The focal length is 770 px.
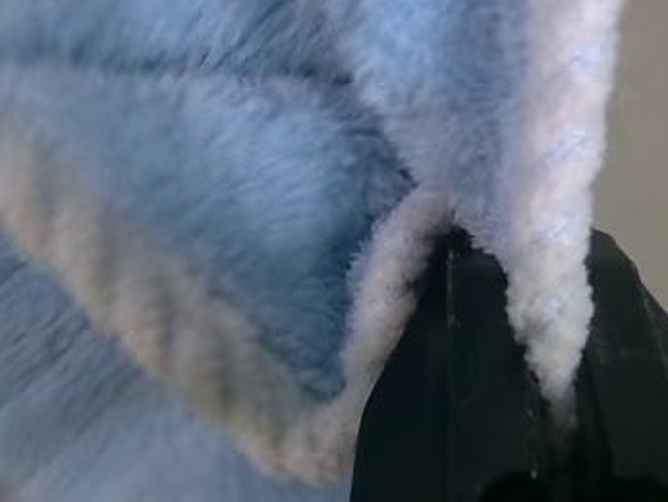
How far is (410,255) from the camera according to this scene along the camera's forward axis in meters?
0.076

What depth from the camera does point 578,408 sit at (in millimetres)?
64

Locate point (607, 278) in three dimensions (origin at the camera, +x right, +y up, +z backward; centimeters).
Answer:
(2.5, -0.3, -6.7)

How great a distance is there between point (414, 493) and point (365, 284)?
0.079 feet

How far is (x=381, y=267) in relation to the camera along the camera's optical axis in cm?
7.7

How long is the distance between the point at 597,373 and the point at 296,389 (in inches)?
1.46

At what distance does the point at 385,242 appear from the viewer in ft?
0.256

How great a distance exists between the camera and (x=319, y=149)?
93mm

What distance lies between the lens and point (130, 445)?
0.332ft

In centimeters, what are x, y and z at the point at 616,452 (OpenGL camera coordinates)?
(2.2, -1.6, -5.9)

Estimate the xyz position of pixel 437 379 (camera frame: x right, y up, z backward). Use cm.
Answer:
(0.9, -1.1, -6.4)

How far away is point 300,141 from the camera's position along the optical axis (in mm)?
94

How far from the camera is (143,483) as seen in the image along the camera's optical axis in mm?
101

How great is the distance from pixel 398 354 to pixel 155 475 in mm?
47

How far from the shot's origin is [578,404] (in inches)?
2.50

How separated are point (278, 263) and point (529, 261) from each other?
0.111 ft

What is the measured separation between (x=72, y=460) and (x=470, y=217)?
6.2cm
